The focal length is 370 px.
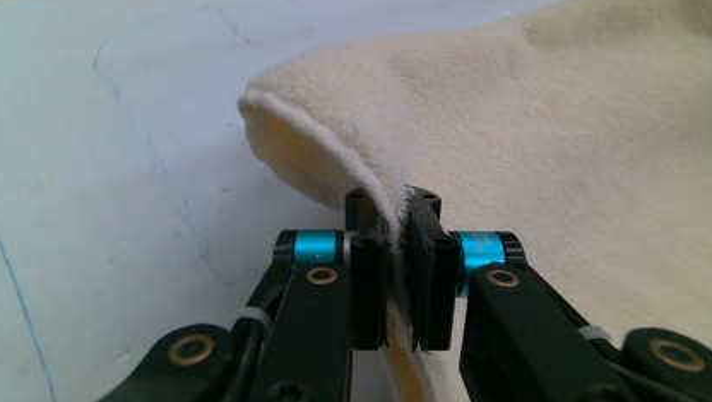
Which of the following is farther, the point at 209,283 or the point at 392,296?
the point at 209,283

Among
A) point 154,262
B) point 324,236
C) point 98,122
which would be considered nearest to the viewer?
point 324,236

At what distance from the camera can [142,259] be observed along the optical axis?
0.13 metres

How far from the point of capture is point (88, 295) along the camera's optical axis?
0.12 meters

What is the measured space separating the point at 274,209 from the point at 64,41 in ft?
0.43

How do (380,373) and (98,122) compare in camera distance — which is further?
(98,122)

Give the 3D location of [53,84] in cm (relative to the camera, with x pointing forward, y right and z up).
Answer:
(16.0, -13.2, 5.1)

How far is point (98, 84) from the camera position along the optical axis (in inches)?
6.51

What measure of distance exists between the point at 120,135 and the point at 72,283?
64mm

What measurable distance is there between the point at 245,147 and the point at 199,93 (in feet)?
0.13

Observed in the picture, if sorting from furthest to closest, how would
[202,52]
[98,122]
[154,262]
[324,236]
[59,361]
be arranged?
[202,52] → [98,122] → [154,262] → [59,361] → [324,236]

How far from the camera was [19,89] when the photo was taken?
0.506 feet

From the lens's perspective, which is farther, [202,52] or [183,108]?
[202,52]

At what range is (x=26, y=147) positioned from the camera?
0.14m

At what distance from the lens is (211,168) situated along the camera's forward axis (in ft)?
0.52

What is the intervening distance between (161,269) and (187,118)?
0.238 ft

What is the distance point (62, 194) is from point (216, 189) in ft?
0.18

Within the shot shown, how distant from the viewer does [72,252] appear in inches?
4.96

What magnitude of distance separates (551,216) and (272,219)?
133mm

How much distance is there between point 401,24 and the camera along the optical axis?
25.6 cm

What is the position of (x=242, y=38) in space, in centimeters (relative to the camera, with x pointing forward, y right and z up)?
(20.7, -6.4, 9.1)

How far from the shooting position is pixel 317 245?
8.5cm

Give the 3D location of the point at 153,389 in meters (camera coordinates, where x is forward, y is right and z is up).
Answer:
(0.048, -0.026, -0.025)
